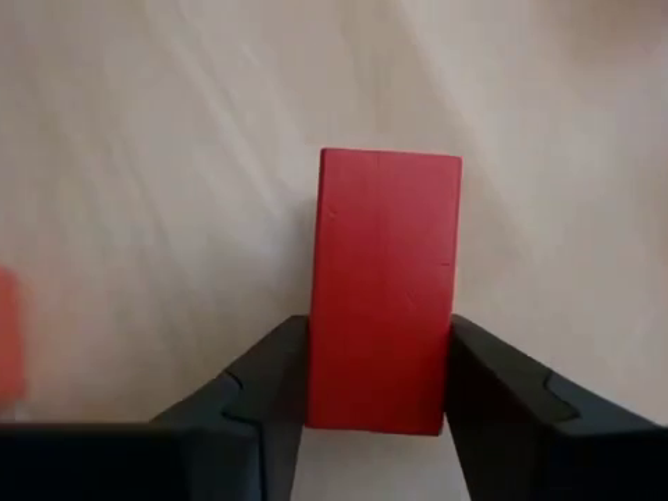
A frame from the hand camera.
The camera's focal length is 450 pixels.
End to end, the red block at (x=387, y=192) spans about six centimetres.
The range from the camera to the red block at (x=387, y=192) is ten centimetres.
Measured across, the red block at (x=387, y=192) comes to three centimetres.
